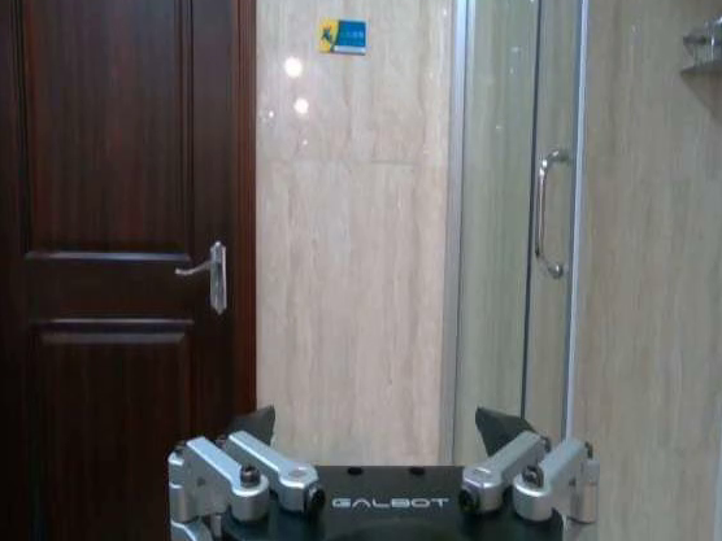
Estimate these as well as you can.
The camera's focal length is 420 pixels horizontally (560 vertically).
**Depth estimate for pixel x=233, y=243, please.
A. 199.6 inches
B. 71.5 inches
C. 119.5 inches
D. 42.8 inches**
D

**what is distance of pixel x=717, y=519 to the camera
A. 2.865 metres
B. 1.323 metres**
B

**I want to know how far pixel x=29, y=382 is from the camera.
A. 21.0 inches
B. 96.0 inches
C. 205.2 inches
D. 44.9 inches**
D

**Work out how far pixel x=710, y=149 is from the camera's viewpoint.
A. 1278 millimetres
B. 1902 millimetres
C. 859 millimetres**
A

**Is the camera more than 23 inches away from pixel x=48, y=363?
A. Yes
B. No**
A

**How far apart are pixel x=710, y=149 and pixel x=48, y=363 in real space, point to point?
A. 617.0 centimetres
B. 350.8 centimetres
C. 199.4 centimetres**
C

